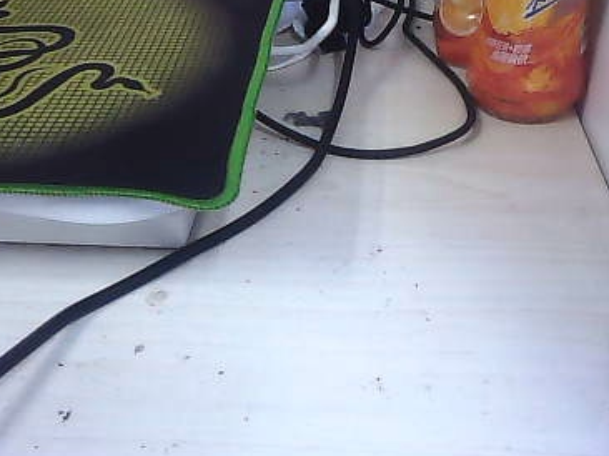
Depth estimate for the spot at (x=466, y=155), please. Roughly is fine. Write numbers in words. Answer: Four hundred three millimetres.
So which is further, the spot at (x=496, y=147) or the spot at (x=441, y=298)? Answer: The spot at (x=496, y=147).
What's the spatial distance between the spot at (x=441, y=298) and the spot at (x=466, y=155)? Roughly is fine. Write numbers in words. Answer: One hundred fourteen millimetres.
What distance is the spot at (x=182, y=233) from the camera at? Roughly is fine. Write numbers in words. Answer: Three hundred thirty-one millimetres.
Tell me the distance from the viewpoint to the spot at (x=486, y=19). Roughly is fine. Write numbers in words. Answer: Four hundred fifteen millimetres.
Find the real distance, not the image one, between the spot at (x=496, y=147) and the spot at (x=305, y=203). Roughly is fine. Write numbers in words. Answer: One hundred sixteen millimetres.
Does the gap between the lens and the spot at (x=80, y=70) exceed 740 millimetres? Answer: No.
